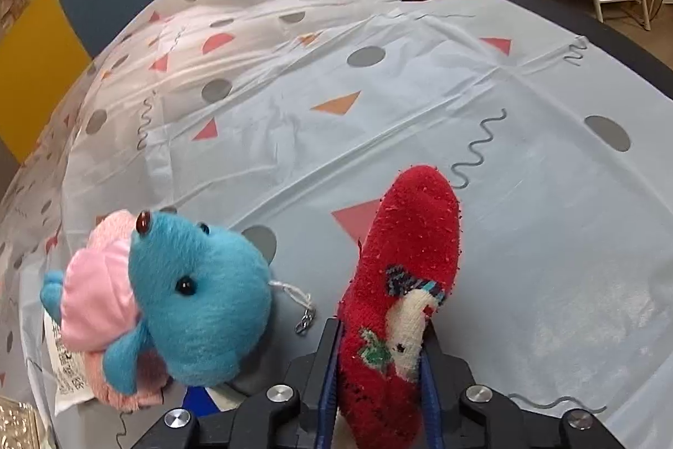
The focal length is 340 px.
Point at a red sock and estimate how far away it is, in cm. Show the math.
Location: (408, 261)
Endpoints: (341, 300), (425, 320)
Span in pixels = sqrt((425 - 341)^2 + (320 - 300)^2) = 86 px
Real span ≈ 2.8 cm
Distance from the camera = focal length * real span / span in pixels = 340 * 2.8 / 86 = 11.1 cm
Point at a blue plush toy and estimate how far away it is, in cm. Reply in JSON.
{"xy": [193, 296], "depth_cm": 11.6}
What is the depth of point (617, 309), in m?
0.12
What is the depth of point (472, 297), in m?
0.14
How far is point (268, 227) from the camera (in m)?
0.19
